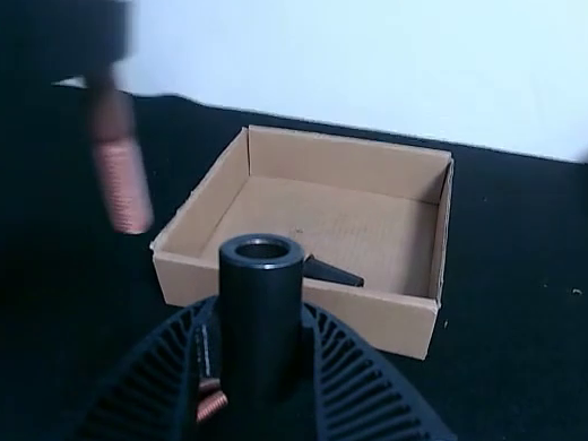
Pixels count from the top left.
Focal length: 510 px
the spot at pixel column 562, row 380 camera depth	26.1 centimeters
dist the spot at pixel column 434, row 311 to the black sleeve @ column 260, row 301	16.1 centimeters
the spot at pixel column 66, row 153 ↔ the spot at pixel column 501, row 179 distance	36.4 centimeters
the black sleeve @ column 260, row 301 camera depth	10.9 centimeters
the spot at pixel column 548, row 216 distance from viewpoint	37.3 centimeters
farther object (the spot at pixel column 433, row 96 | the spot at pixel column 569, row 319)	The spot at pixel column 433, row 96
